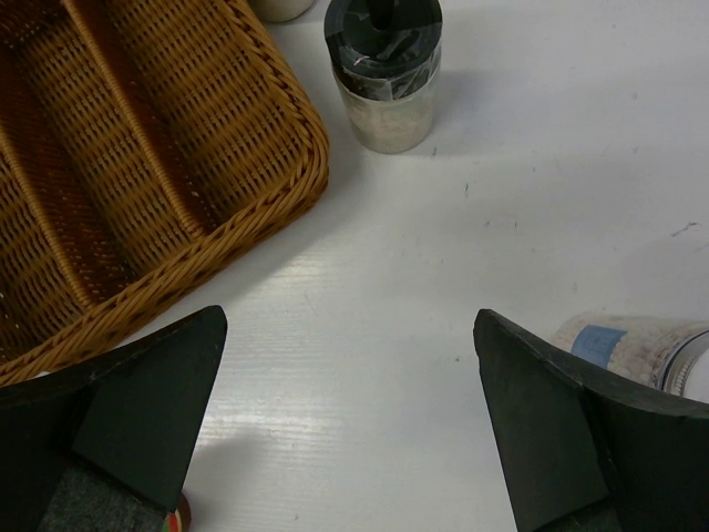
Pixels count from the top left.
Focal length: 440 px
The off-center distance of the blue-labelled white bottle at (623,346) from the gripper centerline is 5.1 inches right.
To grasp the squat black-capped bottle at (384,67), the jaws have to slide right.
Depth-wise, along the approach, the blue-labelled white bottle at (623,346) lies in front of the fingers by 0.8 inches.
